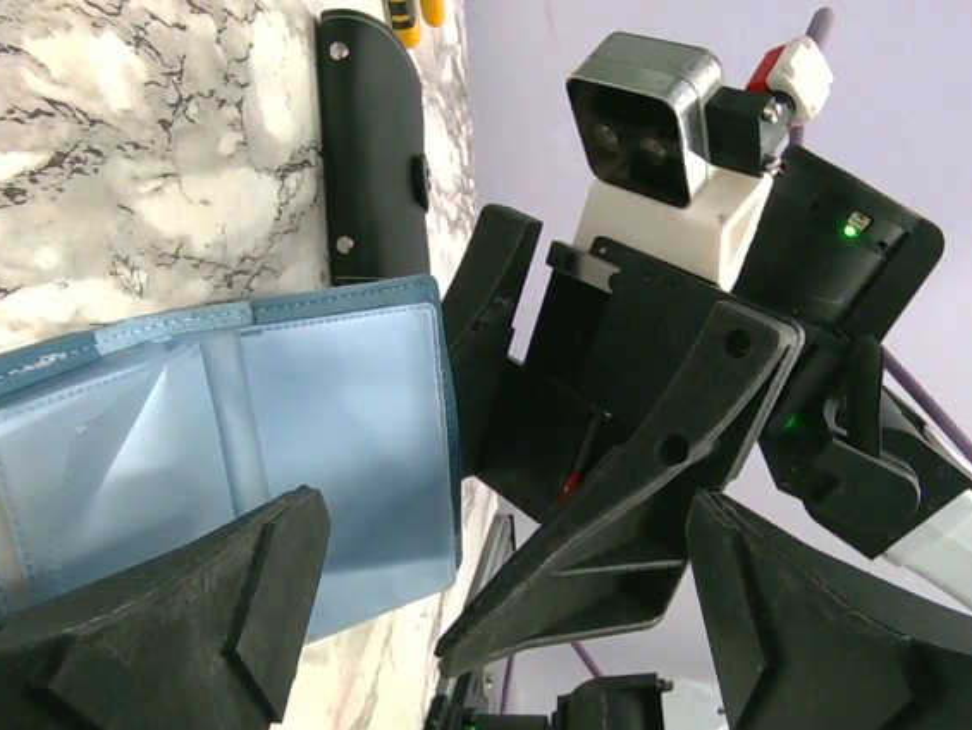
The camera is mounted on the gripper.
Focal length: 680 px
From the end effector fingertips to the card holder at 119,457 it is 0.077 m.
